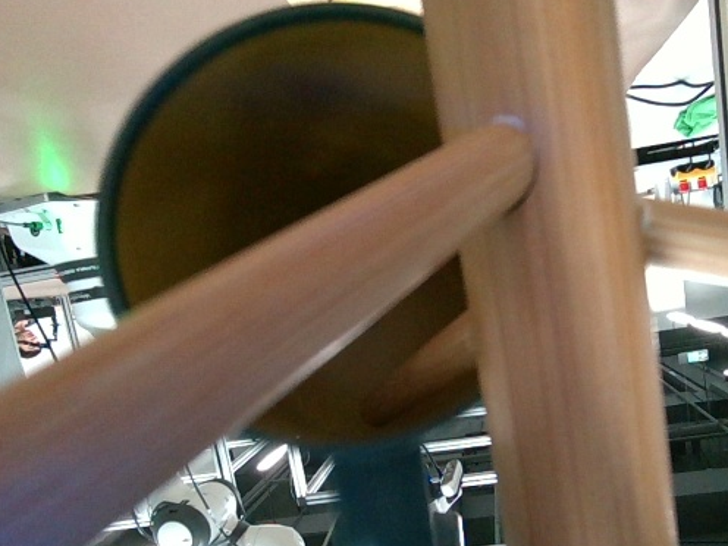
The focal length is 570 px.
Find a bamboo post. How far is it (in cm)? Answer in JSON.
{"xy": [554, 275], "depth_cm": 6.7}
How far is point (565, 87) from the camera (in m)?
0.064
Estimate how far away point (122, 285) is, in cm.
9.5
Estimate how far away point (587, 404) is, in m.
0.069
